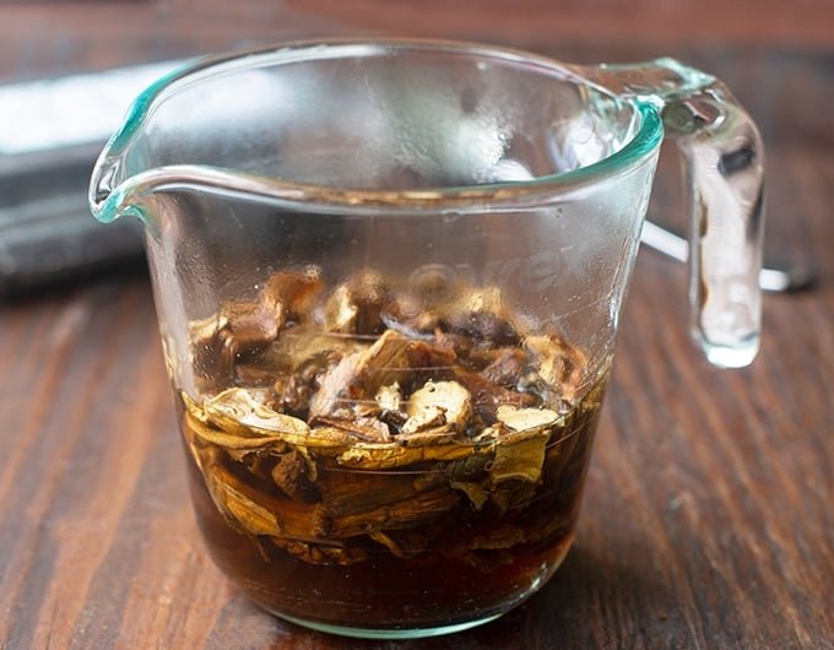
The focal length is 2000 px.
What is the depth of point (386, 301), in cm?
38.6
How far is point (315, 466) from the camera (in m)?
0.372
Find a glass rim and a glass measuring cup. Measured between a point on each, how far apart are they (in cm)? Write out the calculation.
Glass rim: pixel (371, 199), depth ≈ 35.0 cm
Glass measuring cup: pixel (413, 305), depth ≈ 38.6 cm
Difference across the image ≈ 2.0 cm
Depth difference = 38.6 - 35.0 = 3.6 cm
Straight-line distance = sqrt(difference across the image^2 + depth difference^2) = sqrt(2.0^2 + 3.6^2) = 4.1 cm
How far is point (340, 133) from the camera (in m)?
0.439
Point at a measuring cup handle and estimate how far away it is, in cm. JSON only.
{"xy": [711, 199], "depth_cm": 41.4}
